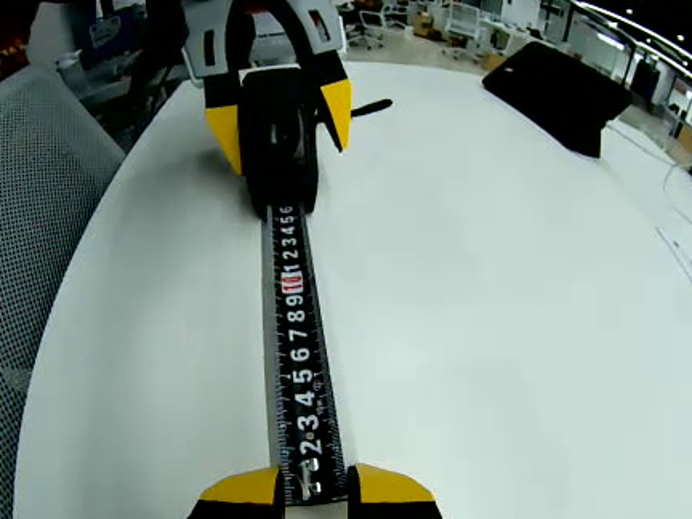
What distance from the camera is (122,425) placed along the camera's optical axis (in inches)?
4.70

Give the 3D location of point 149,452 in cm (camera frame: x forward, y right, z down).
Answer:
(11.3, -8.6, 8.3)

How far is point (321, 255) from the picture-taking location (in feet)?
0.641

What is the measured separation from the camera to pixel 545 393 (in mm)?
143

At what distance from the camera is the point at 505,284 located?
0.189 metres

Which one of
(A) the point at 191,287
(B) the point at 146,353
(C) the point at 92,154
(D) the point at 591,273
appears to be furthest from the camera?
(C) the point at 92,154

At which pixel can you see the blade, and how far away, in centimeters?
(295, 359), 13.8 centimeters

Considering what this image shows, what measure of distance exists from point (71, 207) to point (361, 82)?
1.215 feet

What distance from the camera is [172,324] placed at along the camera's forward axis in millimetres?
159

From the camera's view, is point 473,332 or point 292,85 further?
point 292,85

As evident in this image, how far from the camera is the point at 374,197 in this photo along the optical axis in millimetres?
235

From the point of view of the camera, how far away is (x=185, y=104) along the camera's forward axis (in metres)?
0.372

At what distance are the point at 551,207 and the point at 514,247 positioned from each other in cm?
8.0

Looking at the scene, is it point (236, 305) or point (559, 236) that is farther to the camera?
point (559, 236)

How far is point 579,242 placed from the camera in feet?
0.734

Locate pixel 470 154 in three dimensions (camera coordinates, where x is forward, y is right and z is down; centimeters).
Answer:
(29.0, 11.5, -9.9)

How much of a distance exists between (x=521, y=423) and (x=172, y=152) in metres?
0.339
